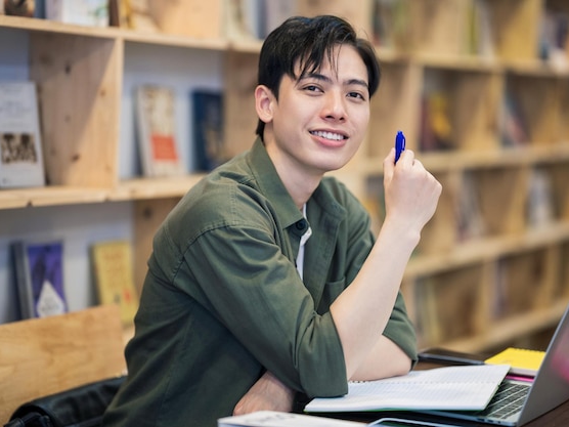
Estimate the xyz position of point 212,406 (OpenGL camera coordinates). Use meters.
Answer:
(-0.13, -0.35, -1.56)

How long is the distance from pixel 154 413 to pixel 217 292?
0.27 m

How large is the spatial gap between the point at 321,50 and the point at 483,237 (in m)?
2.76

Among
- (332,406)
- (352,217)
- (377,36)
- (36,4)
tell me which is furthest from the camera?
(377,36)

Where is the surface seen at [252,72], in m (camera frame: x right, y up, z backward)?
(-0.11, 0.47, -2.85)

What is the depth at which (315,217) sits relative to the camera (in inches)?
72.0

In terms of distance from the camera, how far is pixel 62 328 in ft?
6.58

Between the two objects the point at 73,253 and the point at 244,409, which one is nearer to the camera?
the point at 244,409

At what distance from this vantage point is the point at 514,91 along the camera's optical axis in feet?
14.9

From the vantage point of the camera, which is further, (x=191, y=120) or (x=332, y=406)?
(x=191, y=120)

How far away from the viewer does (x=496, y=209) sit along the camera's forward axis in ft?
14.0

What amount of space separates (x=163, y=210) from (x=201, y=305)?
105 centimetres

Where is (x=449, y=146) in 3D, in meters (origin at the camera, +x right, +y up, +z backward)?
(0.77, 0.31, -3.98)

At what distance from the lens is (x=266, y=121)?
5.81 ft

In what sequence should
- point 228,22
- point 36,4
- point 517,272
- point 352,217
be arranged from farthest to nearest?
point 517,272 → point 228,22 → point 36,4 → point 352,217

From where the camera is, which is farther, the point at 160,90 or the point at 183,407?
the point at 160,90

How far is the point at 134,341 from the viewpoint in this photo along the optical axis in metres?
1.68

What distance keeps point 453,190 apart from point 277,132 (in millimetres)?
2105

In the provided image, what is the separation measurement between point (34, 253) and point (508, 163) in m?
2.53

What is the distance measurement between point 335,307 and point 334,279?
0.38 m

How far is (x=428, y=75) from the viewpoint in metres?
3.95

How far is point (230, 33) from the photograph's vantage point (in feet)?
9.30

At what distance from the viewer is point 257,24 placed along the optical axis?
2996mm
